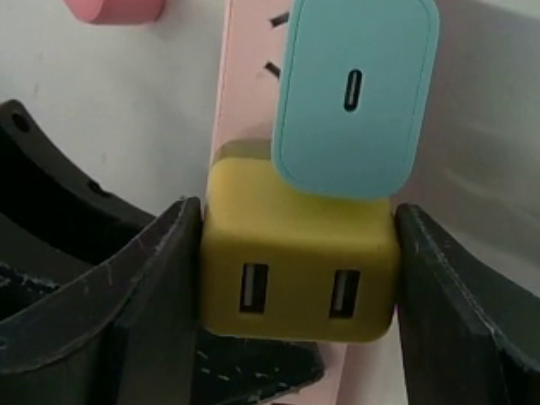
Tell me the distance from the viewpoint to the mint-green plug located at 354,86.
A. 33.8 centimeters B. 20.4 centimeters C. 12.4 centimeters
C
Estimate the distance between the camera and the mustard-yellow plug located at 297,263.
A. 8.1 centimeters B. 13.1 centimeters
B
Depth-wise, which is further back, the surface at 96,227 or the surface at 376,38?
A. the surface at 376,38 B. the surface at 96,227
B
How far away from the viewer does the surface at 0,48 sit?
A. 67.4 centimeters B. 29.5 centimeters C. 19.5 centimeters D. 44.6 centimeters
D
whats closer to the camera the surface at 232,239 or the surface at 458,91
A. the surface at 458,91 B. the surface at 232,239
B
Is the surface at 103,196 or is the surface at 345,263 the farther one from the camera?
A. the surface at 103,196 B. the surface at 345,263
A
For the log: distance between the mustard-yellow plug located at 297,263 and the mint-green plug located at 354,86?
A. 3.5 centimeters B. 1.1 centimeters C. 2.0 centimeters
A
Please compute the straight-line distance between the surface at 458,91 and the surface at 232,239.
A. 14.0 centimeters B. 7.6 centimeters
B
